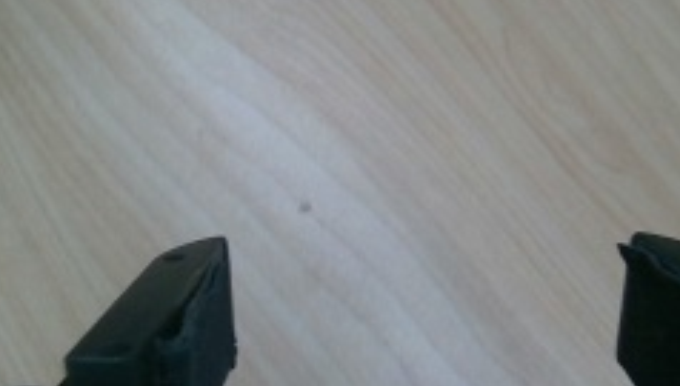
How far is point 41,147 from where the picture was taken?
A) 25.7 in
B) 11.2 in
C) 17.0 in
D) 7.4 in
D) 7.4 in
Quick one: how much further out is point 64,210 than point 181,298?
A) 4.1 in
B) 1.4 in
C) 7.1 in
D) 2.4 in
A) 4.1 in
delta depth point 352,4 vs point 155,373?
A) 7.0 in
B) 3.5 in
A) 7.0 in
